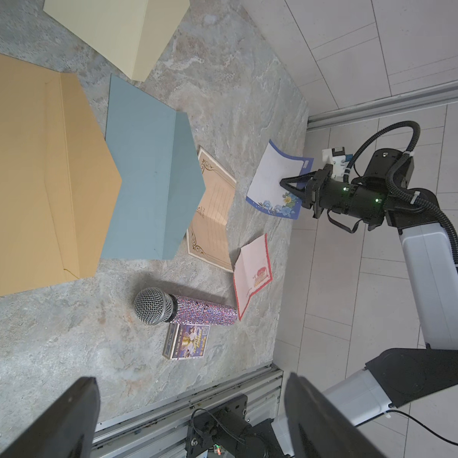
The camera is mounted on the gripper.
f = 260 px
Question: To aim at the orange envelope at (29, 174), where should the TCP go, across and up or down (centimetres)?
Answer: left 17.1cm / up 2.6cm

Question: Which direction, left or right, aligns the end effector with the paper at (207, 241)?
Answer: right

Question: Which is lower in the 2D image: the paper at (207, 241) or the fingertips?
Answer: the fingertips

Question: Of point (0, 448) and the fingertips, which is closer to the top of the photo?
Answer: the fingertips

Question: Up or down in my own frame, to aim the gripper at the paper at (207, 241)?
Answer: down

